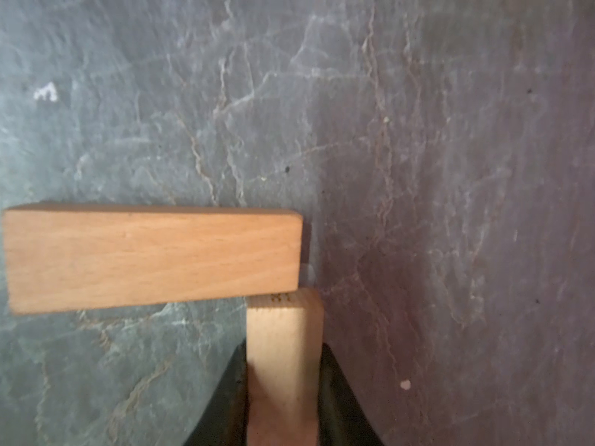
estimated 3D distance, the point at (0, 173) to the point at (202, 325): 7.2 centimeters
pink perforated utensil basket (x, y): no pink perforated utensil basket in view
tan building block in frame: yes
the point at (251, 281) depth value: 8.0 centimeters
